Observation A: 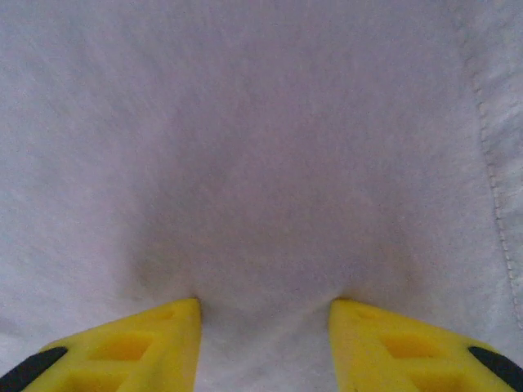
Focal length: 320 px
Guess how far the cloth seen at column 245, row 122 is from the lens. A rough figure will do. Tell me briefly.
3 in or so.
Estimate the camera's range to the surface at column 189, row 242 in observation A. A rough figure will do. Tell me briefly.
Its depth is about 3 in.
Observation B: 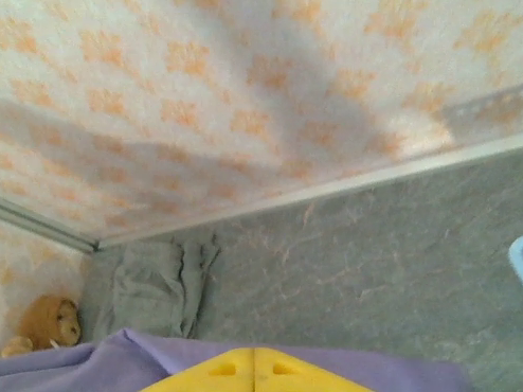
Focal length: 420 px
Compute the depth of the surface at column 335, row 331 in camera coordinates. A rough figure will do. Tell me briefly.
I'd estimate 21 in.
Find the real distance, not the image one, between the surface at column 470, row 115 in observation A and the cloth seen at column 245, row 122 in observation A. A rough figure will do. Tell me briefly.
Straight line: 2 in.
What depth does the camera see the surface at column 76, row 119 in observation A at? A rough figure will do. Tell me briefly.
3 in, roughly.
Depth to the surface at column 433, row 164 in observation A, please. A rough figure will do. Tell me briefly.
Around 3 in.
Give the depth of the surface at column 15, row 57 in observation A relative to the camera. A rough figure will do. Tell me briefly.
I'd say 3 in.
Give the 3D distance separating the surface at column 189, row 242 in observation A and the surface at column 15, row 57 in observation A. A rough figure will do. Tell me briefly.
About 2 in.
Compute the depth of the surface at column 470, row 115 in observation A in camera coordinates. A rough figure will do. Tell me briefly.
3 in, roughly.
